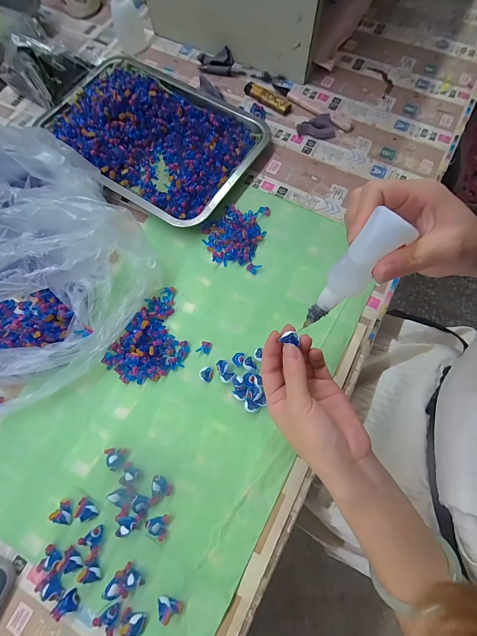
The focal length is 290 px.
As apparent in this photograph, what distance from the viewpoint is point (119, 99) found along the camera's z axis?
41.2 cm

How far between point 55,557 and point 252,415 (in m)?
0.230

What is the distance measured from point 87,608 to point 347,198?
0.538 meters

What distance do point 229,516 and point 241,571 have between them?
45 millimetres

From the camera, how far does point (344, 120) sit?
0.433 metres

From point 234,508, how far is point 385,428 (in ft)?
0.648

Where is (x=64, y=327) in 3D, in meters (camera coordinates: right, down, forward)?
(-0.201, 0.010, 0.334)

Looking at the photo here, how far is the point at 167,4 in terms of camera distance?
51.2 cm

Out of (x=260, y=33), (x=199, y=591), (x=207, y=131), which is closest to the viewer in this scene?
(x=199, y=591)

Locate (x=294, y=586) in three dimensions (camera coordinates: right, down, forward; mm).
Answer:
(171, 824, 885)

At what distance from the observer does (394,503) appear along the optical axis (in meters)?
0.218

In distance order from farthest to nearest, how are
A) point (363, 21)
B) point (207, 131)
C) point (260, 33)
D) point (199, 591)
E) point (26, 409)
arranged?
point (363, 21) > point (260, 33) > point (207, 131) > point (26, 409) > point (199, 591)

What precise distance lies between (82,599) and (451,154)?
69.1 centimetres

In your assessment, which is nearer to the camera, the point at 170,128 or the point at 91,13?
the point at 170,128

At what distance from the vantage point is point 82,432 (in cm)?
31.5

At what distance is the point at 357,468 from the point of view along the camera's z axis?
0.713 ft

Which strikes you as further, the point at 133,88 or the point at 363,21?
the point at 363,21

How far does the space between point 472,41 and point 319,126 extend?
0.331 meters

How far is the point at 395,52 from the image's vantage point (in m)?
0.479

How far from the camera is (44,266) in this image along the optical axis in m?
0.253

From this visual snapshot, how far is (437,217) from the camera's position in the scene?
18.9 centimetres

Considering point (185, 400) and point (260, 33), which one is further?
point (260, 33)

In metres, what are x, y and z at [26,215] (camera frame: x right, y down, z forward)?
(-0.203, -0.098, 0.276)
